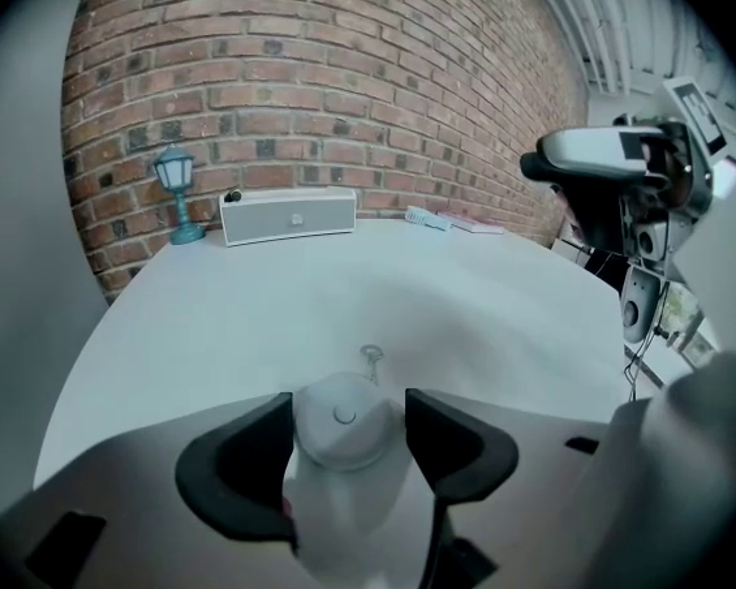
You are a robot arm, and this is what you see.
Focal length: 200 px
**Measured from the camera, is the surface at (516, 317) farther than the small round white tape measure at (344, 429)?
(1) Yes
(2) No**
1

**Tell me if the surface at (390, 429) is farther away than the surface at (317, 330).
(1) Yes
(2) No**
2

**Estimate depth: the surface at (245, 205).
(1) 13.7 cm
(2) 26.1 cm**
2

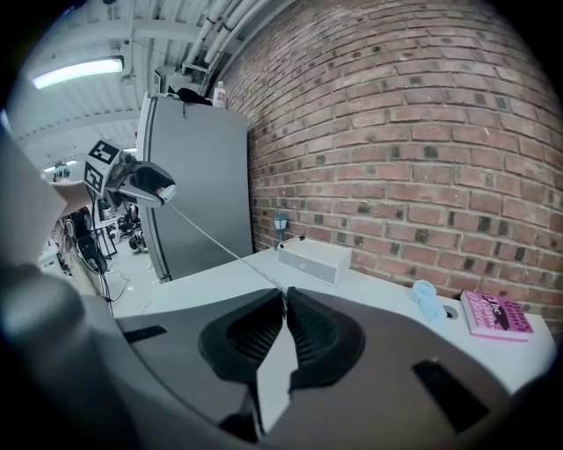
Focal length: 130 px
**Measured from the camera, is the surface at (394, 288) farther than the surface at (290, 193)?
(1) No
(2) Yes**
1

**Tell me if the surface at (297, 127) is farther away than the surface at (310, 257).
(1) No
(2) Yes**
2

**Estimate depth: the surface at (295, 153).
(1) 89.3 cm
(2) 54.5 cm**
2

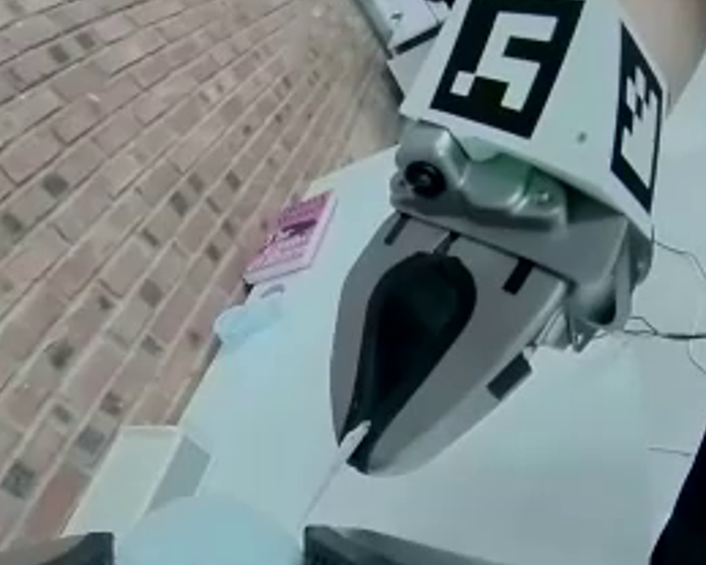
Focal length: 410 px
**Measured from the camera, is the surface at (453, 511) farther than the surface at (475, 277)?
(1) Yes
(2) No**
1

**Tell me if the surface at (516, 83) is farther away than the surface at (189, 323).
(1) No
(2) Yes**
1

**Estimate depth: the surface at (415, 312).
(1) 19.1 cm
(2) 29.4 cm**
1

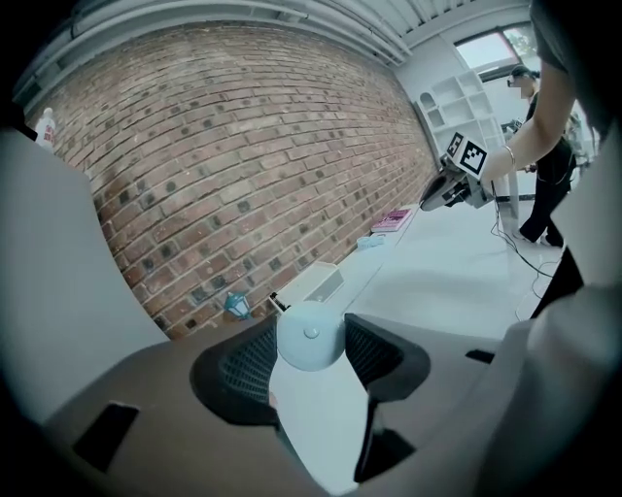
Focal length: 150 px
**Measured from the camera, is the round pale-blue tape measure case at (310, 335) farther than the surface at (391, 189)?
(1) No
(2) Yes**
1

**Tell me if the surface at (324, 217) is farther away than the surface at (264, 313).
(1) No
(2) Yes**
2

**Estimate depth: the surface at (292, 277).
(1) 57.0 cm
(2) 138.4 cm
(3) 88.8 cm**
1

